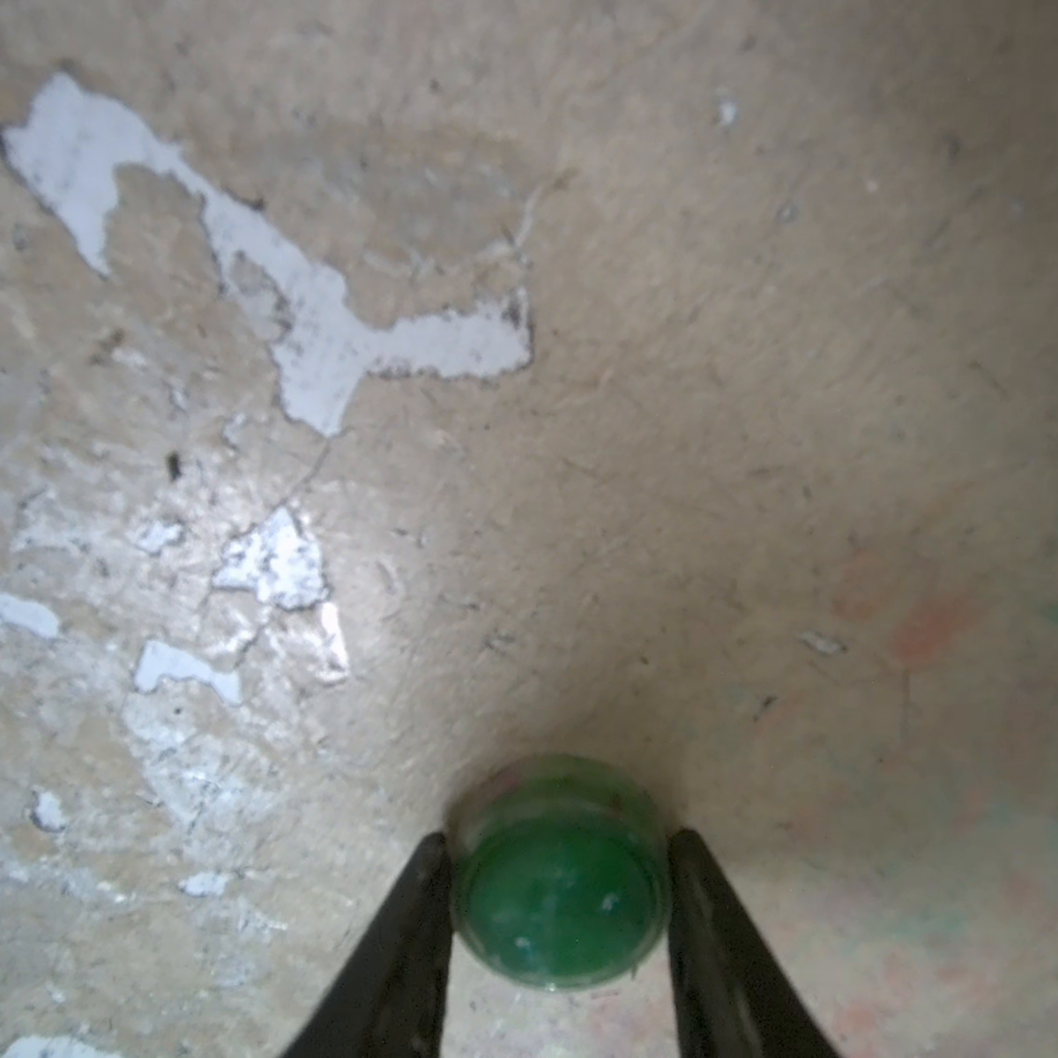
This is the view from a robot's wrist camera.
will need to grip the paint jar, how wide is it
Options: 31 millimetres | 113 millimetres | 59 millimetres
Answer: 31 millimetres
How far back from the lens is the paint jar?
Options: 84 millimetres | 41 millimetres
Answer: 84 millimetres
